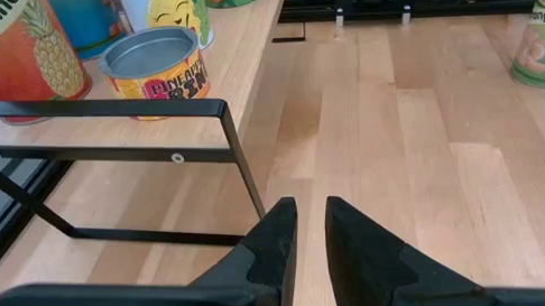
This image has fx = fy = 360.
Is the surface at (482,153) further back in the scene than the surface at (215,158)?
yes
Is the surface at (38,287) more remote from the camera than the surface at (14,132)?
no
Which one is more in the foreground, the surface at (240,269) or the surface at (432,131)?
the surface at (240,269)
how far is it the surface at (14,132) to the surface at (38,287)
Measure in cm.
25.7 cm
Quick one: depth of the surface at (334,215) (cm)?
9.2 cm
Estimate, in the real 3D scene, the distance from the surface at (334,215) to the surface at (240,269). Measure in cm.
3.6 cm
